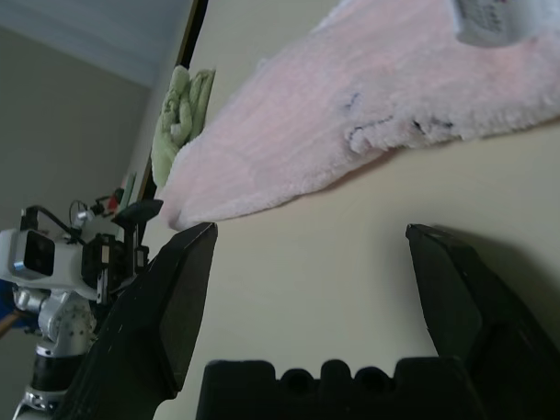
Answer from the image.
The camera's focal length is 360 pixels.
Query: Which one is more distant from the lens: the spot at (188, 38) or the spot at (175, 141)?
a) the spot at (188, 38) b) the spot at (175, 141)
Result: a
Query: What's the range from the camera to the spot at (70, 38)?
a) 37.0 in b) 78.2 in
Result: b
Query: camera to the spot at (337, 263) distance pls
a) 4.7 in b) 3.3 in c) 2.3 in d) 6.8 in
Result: d
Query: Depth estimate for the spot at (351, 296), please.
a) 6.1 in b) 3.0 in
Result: a
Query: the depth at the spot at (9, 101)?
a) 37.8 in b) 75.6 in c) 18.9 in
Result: b
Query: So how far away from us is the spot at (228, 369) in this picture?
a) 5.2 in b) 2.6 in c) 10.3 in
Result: b
